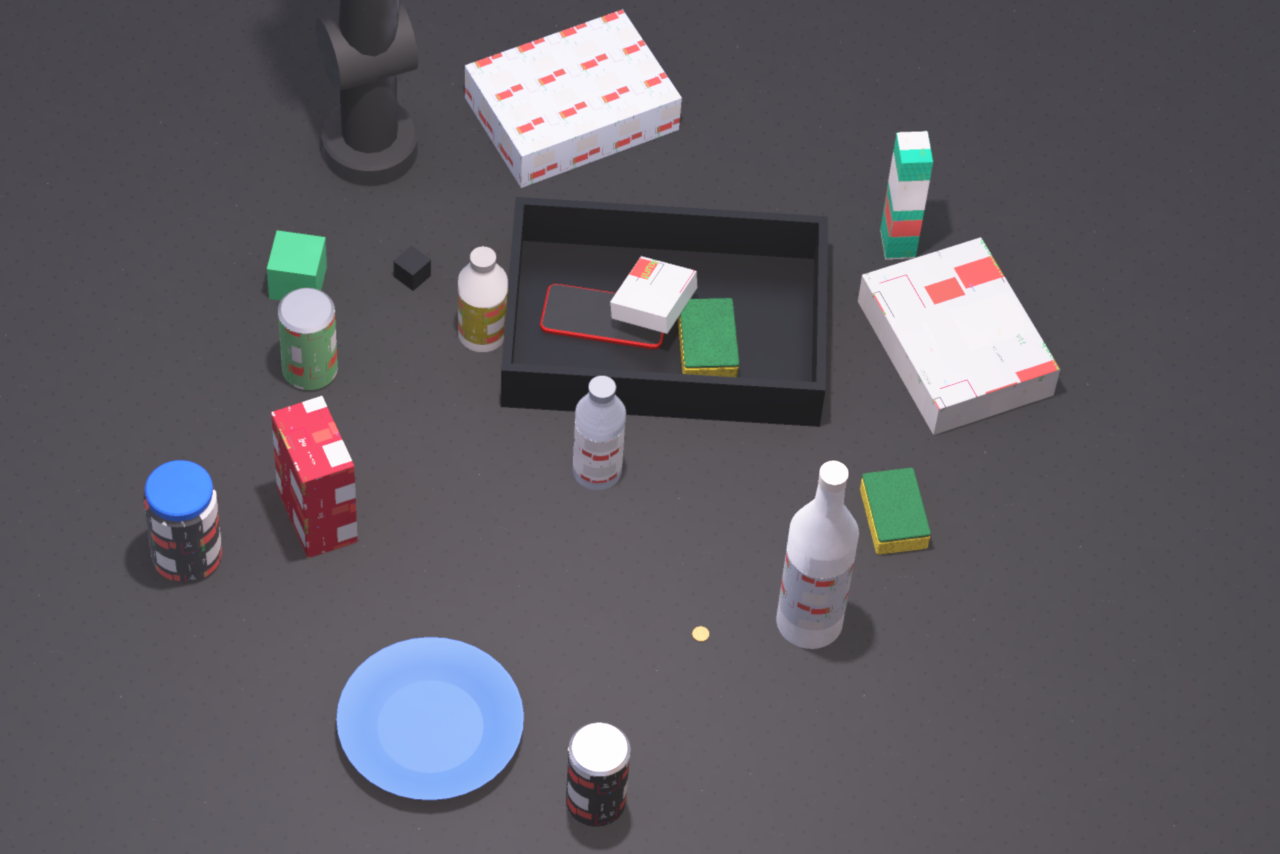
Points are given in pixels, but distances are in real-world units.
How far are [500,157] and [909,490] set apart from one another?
70.5cm

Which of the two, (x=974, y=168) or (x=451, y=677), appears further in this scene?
(x=974, y=168)

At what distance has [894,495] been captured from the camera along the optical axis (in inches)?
152.98

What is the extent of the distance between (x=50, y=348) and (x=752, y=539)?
870 millimetres

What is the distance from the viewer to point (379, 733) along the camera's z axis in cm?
370.7

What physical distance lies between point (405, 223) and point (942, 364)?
68.9 cm

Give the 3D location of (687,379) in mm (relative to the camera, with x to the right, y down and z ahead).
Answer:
(56, -56, 3914)

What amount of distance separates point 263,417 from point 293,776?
1.587 ft

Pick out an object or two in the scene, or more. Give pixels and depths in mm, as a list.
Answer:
- block (296,263): 4005 mm
- can (597,774): 3559 mm

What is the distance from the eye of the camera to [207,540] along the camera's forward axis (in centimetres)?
375.8

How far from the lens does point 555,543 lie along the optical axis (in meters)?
3.865

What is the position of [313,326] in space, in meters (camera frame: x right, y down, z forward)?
(-0.378, -0.116, 3.875)

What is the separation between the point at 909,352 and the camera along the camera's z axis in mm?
3977

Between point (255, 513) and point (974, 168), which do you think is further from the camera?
point (974, 168)

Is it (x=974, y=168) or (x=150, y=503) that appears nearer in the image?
(x=150, y=503)

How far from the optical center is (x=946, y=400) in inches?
155.07

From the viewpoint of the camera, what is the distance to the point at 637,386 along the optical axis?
3925 millimetres

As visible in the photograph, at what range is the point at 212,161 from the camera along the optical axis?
13.664 ft
